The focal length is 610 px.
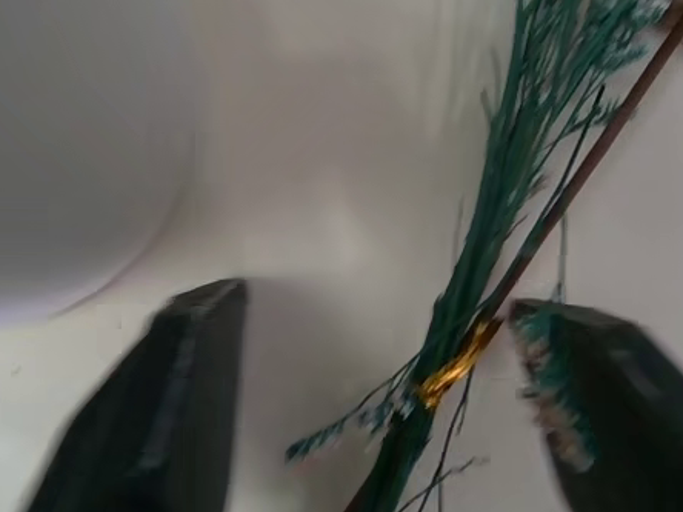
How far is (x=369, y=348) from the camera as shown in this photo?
0.360 feet

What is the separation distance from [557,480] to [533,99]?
67 millimetres

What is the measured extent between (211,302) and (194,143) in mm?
37

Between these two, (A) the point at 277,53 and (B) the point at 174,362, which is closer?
(B) the point at 174,362

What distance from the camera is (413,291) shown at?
113mm

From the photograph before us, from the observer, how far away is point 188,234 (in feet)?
0.363

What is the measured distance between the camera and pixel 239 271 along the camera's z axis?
0.111 m

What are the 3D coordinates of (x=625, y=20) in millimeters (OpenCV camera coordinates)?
(52, -43, 112)

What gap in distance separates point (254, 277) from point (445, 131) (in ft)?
0.154

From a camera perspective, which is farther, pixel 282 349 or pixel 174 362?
pixel 282 349

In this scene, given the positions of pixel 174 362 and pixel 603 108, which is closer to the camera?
pixel 174 362

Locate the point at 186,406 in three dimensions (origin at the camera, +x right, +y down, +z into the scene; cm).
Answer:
(-1.7, 1.6, 6.6)

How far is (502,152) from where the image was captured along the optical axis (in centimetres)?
11.5

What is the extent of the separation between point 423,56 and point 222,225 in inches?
2.09

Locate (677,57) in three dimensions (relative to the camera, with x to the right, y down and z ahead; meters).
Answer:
(0.067, -0.040, 0.121)

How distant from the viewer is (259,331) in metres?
0.109

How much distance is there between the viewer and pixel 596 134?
116mm

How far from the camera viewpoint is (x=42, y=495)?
0.061 metres

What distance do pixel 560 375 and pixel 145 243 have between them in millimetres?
73

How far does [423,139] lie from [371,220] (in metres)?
0.020

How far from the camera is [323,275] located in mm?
113
